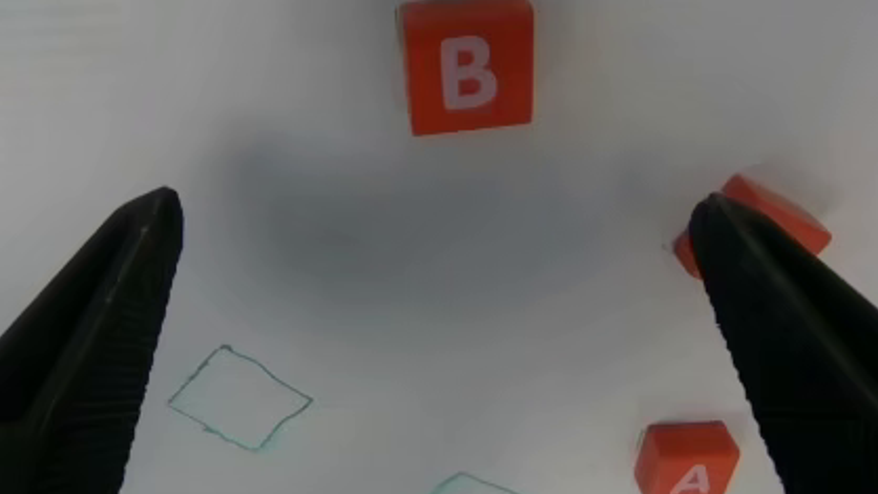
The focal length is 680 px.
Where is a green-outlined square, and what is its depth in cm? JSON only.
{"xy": [234, 398], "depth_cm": 23.7}
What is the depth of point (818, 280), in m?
0.101
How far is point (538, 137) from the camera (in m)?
0.188
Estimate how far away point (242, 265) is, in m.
0.206
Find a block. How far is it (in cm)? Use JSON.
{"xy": [467, 36], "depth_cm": 15.2}
